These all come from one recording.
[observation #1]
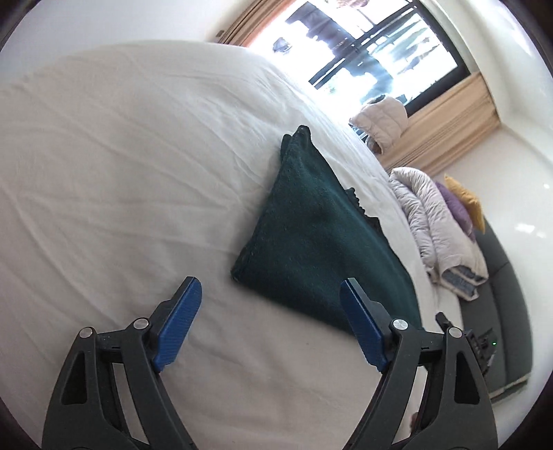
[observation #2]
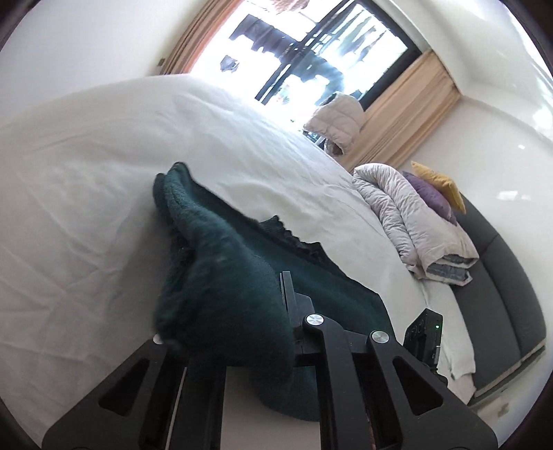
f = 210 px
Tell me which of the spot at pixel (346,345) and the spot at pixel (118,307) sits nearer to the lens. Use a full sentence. Looking at the spot at pixel (346,345) and the spot at pixel (118,307), what sits nearer the lens is the spot at pixel (346,345).
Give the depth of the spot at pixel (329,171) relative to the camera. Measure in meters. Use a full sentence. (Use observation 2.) Seen from the camera, the spot at pixel (329,171) lies at a depth of 1.024 m.
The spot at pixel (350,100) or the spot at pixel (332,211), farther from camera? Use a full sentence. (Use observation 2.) Comparing how far the spot at pixel (350,100) and the spot at pixel (332,211) are from the camera, the farther is the spot at pixel (350,100).
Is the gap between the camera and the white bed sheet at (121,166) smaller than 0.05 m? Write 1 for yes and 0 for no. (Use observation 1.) 0
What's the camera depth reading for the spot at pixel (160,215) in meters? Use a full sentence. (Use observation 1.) Along the camera's viewing axis, the spot at pixel (160,215) is 0.113 m out.
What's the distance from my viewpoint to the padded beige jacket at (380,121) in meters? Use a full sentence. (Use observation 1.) The padded beige jacket at (380,121) appears at a camera distance of 1.734 m.
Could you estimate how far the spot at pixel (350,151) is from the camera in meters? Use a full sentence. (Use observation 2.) The estimated depth of the spot at pixel (350,151) from the camera is 2.120 m.
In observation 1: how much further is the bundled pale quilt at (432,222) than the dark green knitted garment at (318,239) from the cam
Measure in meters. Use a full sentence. The distance from the camera to the bundled pale quilt at (432,222) exceeds that to the dark green knitted garment at (318,239) by 0.777 m.
